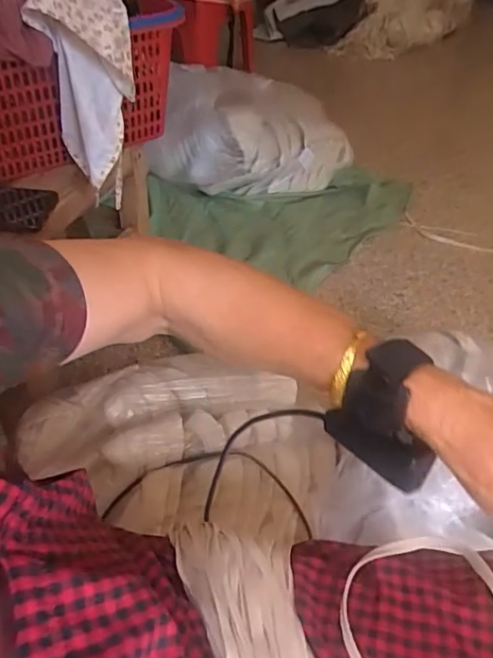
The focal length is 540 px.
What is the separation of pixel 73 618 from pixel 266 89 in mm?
1331

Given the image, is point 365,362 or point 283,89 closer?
point 365,362

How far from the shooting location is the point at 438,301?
3.939 ft

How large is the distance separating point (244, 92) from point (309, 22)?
1.08 metres

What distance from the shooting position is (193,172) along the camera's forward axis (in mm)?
1324

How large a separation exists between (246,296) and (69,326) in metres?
0.11

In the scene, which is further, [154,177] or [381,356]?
[154,177]

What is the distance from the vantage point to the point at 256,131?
4.271 feet

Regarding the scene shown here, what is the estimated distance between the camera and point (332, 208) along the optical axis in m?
1.42

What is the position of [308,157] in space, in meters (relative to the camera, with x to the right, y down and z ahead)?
(0.158, -0.439, 1.394)

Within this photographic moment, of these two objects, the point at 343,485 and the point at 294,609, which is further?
the point at 343,485

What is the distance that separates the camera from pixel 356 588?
1.157ft

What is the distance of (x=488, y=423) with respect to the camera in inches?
11.40

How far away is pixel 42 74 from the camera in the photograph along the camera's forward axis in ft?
1.95

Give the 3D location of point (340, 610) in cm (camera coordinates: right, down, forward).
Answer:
(6.0, 17.9, 34.6)

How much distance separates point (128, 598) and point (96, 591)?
0.02m

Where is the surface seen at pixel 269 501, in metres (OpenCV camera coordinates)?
(0.029, 0.216, 0.681)

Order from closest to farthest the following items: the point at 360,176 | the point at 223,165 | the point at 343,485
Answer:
the point at 343,485
the point at 223,165
the point at 360,176

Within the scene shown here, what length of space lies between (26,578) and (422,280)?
1.14 meters

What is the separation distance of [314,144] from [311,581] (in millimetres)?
1230

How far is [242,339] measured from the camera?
35.0 cm

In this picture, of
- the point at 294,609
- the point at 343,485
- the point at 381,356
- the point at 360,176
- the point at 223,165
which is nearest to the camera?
the point at 381,356

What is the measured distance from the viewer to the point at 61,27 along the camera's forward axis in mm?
541
